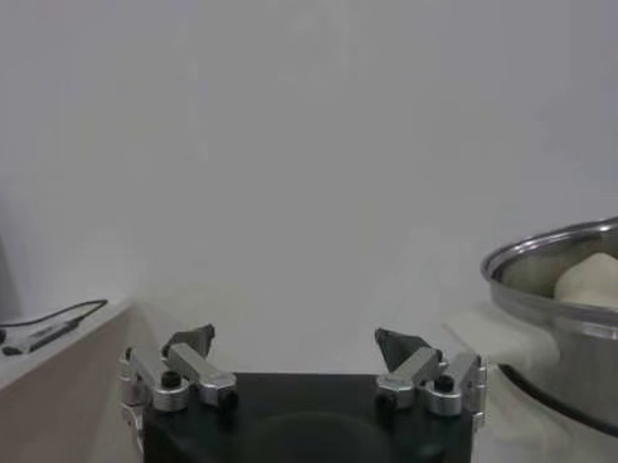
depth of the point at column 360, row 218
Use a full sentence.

Seen from the camera, the point at column 360, row 218 lies at a depth of 64.2cm.

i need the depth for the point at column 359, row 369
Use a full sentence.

The camera is separated from the point at column 359, row 369 by 65.8cm.

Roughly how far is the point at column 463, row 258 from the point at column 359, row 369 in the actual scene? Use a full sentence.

Between the point at column 463, row 258 and the point at column 359, row 369, the distance is 23.5cm.

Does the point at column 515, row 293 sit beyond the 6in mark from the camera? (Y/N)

Y

